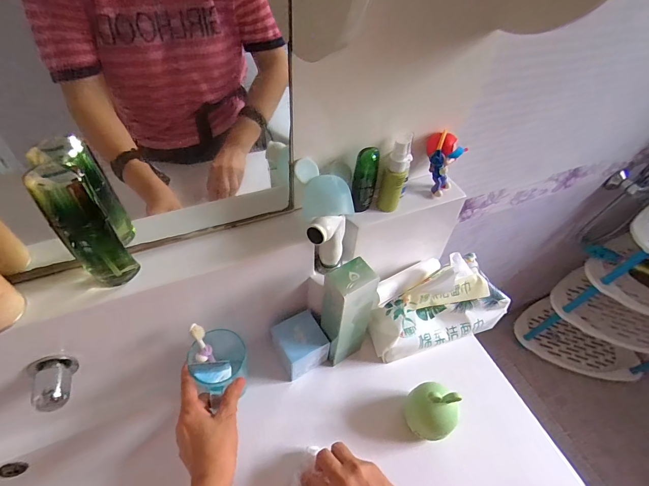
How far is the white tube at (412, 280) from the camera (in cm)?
52.9
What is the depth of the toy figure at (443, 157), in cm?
47.6
